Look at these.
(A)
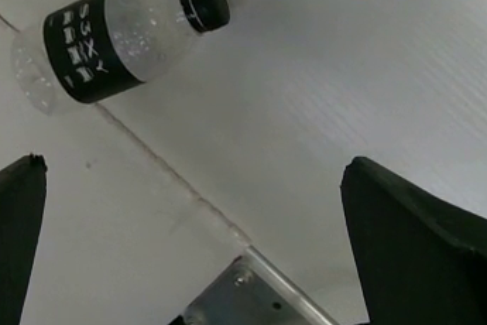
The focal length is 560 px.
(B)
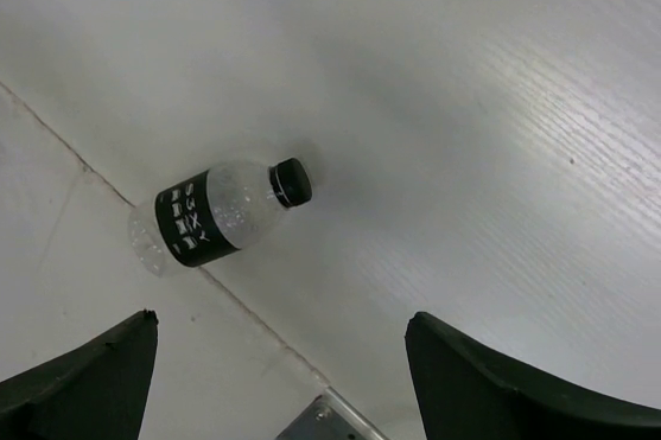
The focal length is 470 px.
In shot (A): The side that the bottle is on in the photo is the left.
